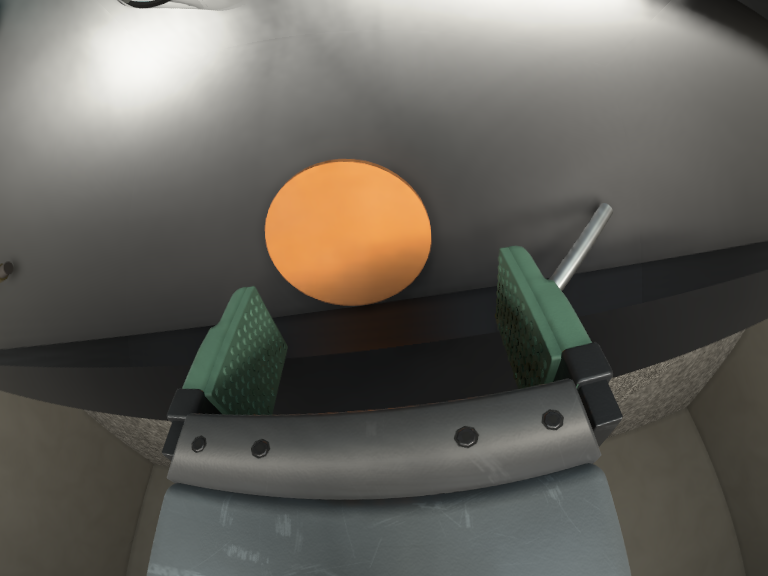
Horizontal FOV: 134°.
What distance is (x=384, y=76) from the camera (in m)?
0.131

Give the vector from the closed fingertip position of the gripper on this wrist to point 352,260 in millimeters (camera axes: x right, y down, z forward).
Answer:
(-17, -22, 60)

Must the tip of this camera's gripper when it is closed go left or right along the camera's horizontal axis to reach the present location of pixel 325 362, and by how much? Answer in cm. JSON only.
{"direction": "left", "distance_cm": 3.5}

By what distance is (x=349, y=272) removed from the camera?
7.74 inches

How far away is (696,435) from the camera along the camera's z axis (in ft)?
7.076

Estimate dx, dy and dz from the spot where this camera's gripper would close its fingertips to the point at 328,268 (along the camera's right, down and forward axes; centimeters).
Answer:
(-3.2, -1.8, 6.3)

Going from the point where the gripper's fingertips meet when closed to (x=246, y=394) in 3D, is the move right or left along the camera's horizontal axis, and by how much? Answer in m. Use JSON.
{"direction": "left", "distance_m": 0.046}

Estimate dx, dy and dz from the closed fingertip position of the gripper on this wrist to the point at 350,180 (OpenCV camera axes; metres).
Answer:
(-0.016, -0.061, 0.028)

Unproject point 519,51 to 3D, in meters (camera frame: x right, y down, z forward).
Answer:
(0.065, -0.114, 0.120)

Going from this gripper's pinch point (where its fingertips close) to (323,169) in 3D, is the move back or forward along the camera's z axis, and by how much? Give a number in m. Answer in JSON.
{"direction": "forward", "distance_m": 0.024}

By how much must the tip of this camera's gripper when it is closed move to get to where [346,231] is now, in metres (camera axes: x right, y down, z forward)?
(-0.019, -0.037, 0.048)

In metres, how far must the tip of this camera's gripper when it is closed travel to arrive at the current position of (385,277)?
0.069

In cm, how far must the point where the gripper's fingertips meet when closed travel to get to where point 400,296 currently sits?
8.7

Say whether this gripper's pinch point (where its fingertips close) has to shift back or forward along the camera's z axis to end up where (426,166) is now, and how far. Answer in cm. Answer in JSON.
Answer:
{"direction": "forward", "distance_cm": 3.0}

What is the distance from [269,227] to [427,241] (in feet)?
0.295

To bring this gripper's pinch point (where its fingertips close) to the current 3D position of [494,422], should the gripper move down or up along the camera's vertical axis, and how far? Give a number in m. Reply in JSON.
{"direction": "down", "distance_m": 0.020}

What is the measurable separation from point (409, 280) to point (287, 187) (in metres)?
0.091

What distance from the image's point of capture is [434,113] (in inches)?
5.63

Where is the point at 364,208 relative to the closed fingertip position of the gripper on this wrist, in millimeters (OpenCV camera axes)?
(-9, -48, 39)

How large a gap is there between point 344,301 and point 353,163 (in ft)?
0.299
